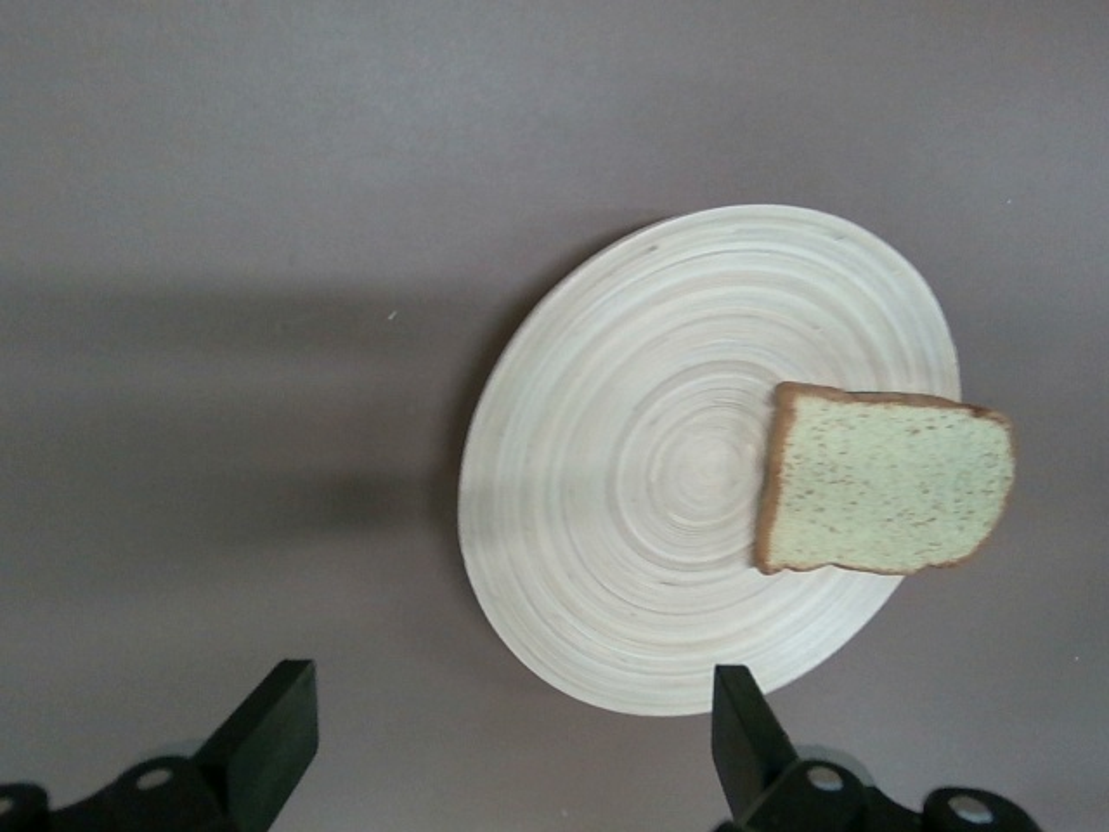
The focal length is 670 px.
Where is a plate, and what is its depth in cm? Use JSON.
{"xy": [642, 470], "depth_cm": 38.0}
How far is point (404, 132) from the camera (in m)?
0.30
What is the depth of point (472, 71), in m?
0.30
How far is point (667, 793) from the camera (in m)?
0.48
